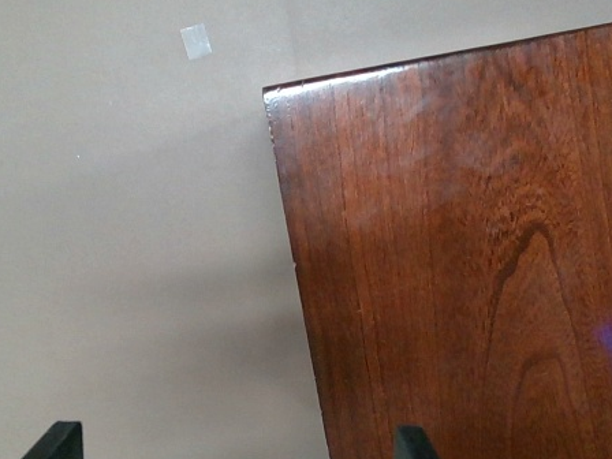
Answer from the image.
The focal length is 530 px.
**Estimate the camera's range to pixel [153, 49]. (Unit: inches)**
20.3

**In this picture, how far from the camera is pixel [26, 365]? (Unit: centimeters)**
56.1

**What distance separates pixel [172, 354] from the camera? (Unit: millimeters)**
567

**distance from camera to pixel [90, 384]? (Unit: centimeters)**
56.8

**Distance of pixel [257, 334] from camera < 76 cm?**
yes

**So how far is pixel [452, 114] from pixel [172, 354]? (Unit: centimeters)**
39.2

